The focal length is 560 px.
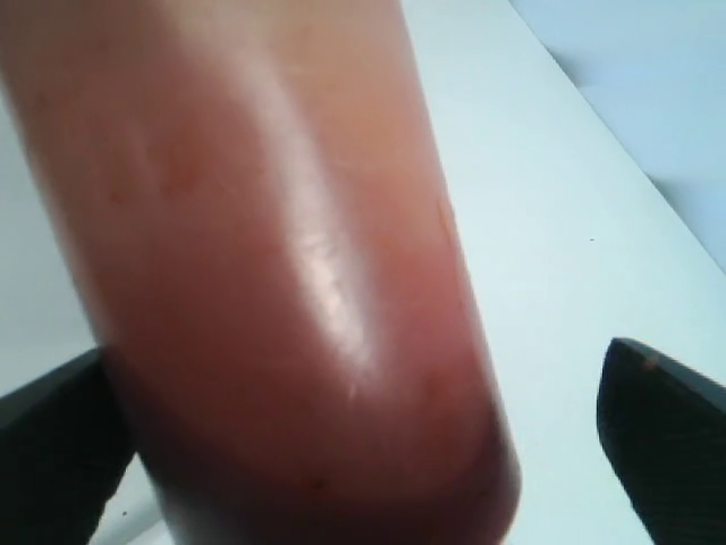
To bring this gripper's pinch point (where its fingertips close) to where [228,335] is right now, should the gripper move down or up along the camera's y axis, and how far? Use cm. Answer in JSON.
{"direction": "up", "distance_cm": 2.1}

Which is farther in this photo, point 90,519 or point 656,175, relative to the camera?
point 656,175

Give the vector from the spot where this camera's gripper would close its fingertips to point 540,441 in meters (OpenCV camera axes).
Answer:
(0.098, 0.073, 0.195)

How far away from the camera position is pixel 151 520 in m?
0.234

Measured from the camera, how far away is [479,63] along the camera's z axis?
604mm

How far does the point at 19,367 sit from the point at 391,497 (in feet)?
0.774

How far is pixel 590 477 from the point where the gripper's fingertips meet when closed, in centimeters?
24.3

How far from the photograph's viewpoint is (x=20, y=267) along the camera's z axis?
290 millimetres

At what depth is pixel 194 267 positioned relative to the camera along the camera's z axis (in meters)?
0.080

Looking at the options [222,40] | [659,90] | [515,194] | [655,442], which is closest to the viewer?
[222,40]

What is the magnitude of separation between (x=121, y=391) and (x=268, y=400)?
0.025 meters

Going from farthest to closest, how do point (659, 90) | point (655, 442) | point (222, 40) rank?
1. point (659, 90)
2. point (655, 442)
3. point (222, 40)

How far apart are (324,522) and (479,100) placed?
0.516 meters

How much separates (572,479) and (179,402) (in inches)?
11.07

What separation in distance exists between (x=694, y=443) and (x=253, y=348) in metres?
0.070

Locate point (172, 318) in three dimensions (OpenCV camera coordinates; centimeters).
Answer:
(-2.7, 1.0, 8.1)

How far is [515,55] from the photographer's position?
646 millimetres

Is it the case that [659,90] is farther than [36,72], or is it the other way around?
[659,90]

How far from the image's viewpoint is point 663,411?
9.6 centimetres

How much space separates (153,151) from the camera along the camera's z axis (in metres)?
0.078

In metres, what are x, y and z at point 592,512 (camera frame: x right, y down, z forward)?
(0.120, 0.138, 0.296)

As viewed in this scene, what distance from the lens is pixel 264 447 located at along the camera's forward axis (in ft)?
0.270

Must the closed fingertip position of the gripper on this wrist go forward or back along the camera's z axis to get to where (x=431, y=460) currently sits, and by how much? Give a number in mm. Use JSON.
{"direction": "back", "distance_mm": 31}

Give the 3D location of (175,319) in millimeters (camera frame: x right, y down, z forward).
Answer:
(-27, 10, 81)

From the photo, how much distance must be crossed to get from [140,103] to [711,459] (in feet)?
0.319

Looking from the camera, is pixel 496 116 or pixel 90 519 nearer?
pixel 90 519

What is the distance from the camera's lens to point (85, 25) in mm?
76
